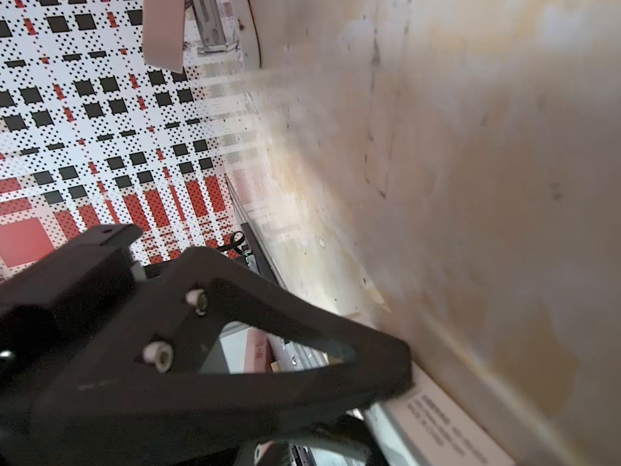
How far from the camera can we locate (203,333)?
11.6cm

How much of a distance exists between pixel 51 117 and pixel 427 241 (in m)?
0.722

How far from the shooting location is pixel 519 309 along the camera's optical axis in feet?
0.188

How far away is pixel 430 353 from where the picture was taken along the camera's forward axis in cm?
9.5

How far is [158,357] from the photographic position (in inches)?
3.88

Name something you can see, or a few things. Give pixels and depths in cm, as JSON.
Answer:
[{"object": "box", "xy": [449, 439], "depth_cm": 7.9}, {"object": "stapler", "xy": [165, 9], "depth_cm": 17.8}]

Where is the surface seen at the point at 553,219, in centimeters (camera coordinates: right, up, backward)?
(3.4, 0.2, -4.7)

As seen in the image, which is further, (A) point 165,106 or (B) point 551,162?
(A) point 165,106

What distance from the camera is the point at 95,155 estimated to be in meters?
0.682

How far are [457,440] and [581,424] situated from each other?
0.033 meters

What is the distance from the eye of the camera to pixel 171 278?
0.118 metres

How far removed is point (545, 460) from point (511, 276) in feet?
0.112

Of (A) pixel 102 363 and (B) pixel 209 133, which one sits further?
(B) pixel 209 133

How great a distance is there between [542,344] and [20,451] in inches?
4.04

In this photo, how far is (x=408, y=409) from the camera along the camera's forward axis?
9.0 cm

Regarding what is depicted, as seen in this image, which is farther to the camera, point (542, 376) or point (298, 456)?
point (298, 456)

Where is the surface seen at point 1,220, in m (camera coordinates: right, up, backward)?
(-0.479, 0.015, -0.677)

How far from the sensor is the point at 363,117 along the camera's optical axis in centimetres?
9.7
